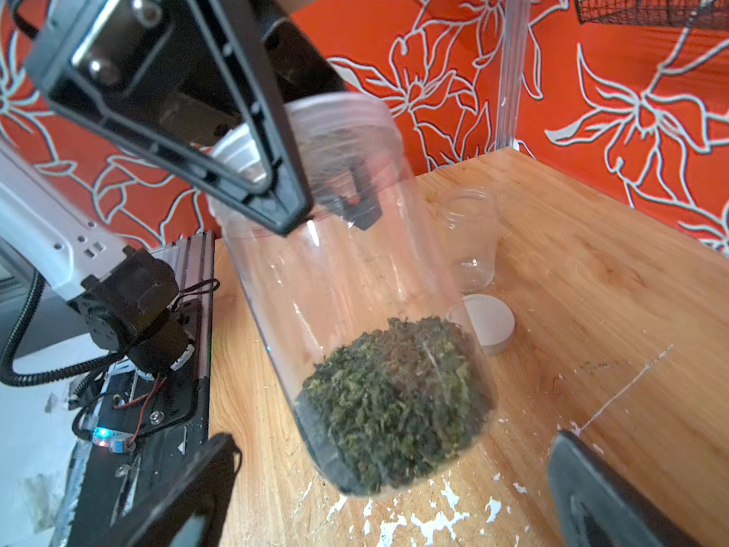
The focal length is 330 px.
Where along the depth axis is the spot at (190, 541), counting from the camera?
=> It's roughly 8.5 cm from the lens.
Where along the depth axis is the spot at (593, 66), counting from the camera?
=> It's roughly 55.5 cm from the lens.
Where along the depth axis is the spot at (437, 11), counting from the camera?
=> It's roughly 62.8 cm from the lens.
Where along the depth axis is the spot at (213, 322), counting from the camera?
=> It's roughly 51.0 cm from the lens.
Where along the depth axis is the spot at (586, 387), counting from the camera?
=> It's roughly 33.7 cm from the lens.
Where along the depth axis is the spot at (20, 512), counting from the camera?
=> It's roughly 35.5 cm from the lens.
